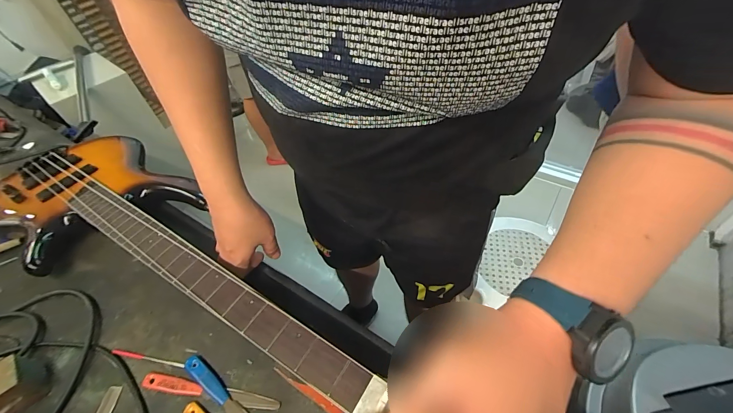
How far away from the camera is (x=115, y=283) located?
1.710ft

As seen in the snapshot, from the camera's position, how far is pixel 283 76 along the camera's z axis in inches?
10.42

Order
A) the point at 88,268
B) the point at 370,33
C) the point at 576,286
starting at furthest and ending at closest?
the point at 88,268 → the point at 576,286 → the point at 370,33

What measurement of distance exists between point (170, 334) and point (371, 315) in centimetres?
81.8

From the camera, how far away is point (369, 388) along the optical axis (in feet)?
1.06

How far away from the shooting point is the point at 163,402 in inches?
15.54

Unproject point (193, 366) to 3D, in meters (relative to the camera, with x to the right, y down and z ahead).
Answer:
(-0.226, 0.210, 0.413)

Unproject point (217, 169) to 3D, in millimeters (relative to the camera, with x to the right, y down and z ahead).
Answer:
(-190, -47, 401)

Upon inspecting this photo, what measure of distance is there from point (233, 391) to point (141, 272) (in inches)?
11.26

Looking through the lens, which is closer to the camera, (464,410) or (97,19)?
(464,410)

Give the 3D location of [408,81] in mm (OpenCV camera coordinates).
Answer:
(26, -78, 197)

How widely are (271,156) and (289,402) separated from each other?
172.5 centimetres

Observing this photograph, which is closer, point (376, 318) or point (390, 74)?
point (390, 74)

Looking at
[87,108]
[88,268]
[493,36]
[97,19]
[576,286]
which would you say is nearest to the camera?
[493,36]

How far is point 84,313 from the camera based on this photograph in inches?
19.42

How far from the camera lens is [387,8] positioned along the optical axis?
17.1 cm

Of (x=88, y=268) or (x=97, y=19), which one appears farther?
(x=97, y=19)

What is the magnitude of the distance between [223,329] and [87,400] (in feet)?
0.58

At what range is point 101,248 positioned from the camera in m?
0.57

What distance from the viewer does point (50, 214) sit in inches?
22.24

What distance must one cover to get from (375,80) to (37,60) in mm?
2529

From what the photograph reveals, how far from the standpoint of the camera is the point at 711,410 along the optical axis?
471 mm

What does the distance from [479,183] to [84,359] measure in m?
0.59
